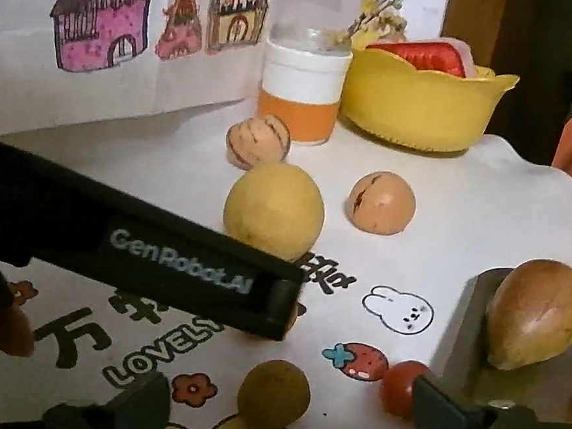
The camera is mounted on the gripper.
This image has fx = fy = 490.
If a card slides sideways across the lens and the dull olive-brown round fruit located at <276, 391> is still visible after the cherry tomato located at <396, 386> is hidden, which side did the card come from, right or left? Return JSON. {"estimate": "right"}
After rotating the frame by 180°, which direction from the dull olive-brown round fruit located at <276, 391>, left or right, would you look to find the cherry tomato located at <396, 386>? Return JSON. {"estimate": "left"}
